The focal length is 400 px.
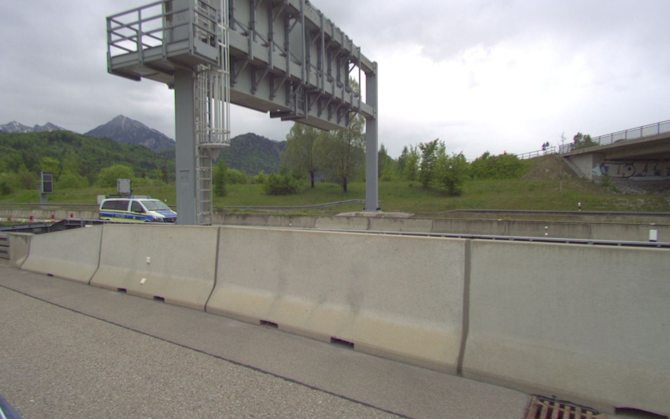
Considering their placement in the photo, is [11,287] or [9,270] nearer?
[11,287]

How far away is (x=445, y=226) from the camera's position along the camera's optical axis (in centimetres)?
2148

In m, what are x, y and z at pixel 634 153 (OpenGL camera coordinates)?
(34.63, 6.38, -48.55)

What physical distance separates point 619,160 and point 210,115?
59.7m

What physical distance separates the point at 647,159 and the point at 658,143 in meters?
10.1

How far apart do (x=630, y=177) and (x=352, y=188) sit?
3534 cm

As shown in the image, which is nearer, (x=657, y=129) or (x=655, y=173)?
(x=657, y=129)

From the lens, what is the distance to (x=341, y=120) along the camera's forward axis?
20329 millimetres

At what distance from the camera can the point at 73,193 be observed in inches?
2843

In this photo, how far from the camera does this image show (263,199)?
5382 centimetres

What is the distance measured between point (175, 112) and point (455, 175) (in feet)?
146

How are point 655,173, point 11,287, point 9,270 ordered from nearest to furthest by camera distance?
point 11,287, point 9,270, point 655,173

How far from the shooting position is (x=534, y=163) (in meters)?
62.3

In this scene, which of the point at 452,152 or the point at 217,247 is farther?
the point at 452,152

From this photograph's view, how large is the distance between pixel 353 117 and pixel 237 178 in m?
58.1

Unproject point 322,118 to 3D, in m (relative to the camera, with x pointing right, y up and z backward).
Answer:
(-0.60, 4.16, -18.70)

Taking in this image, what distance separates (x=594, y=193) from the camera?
48572mm

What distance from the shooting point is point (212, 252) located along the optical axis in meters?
5.68

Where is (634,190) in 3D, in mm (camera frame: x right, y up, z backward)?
(34665, 2182, -48715)

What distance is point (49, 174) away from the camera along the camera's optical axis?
60550 millimetres

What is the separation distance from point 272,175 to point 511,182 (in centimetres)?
3232

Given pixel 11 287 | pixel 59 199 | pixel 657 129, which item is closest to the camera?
pixel 11 287

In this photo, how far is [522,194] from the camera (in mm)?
46120
